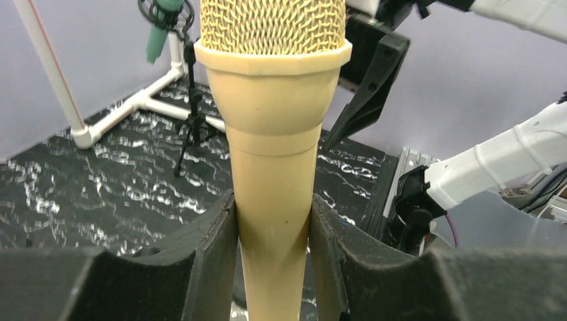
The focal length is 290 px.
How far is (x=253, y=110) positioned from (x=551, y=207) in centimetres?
87.0

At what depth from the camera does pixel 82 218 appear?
1.687 feet

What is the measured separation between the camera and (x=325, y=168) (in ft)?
2.257

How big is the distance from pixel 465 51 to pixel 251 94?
0.667 metres

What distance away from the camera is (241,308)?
1.425 feet

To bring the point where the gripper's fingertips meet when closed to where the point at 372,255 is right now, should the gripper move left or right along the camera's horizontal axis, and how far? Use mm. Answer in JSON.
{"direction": "right", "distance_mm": 25}

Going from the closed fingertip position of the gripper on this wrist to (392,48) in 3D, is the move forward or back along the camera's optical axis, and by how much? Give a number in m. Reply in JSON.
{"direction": "forward", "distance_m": 0.095}

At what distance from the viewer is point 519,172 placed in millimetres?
381

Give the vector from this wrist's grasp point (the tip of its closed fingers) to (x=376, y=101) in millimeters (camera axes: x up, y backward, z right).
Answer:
(80, -146, 103)

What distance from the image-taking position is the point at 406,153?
76.2cm

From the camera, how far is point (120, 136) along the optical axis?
2.254 feet

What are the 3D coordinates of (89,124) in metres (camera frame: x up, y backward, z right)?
(0.096, -0.705, -0.464)

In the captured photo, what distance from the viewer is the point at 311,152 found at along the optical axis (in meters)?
0.107

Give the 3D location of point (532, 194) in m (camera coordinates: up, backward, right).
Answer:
(-0.073, -0.654, 0.583)

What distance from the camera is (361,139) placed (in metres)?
0.784

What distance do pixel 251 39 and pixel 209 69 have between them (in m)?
0.017

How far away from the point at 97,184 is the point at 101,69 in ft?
1.069

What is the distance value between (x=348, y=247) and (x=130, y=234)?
1.700 feet

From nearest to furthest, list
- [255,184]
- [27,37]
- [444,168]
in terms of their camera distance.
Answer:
[255,184] → [444,168] → [27,37]

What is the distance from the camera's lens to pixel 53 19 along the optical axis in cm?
58.0

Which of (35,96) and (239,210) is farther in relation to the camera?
(35,96)

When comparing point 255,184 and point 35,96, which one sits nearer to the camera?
point 255,184

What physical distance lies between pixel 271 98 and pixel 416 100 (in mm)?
697

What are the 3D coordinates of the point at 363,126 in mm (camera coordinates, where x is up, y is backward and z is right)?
(40, -319, 94)

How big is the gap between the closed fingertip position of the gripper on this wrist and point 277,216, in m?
0.035

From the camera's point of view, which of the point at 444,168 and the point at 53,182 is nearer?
the point at 444,168

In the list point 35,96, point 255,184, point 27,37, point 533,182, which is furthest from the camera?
point 533,182
